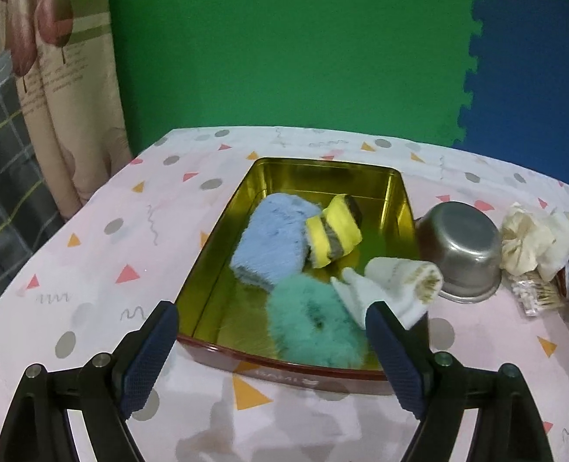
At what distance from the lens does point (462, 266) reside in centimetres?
20.7

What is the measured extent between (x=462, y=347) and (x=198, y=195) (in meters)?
0.35

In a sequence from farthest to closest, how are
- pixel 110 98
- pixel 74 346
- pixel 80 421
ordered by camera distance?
pixel 110 98 > pixel 74 346 > pixel 80 421

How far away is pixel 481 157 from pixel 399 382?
0.52 metres

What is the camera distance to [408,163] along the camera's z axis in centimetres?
38.8

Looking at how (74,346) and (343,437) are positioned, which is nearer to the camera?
(343,437)

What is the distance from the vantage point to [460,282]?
21.1cm

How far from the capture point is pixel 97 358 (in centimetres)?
6.3

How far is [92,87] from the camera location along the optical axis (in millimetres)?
376

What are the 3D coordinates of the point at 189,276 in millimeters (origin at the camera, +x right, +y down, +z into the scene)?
(-71, 34, 190)

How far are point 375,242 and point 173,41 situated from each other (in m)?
0.56

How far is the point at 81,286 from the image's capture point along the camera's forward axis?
23.5 centimetres

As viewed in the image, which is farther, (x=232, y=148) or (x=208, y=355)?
(x=232, y=148)

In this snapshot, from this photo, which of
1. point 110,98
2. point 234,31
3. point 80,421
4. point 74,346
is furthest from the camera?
point 110,98

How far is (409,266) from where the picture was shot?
15.9 centimetres

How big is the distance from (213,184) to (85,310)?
0.24 metres

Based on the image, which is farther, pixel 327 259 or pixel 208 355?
pixel 327 259

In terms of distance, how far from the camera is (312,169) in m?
0.32

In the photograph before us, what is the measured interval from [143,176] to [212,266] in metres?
0.29

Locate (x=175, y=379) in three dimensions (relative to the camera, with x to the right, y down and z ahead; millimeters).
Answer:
(-84, 117, 174)

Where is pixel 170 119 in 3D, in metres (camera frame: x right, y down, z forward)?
(-0.273, -0.271, 0.566)

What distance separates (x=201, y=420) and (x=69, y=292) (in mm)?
213

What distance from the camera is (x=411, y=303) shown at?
146 millimetres
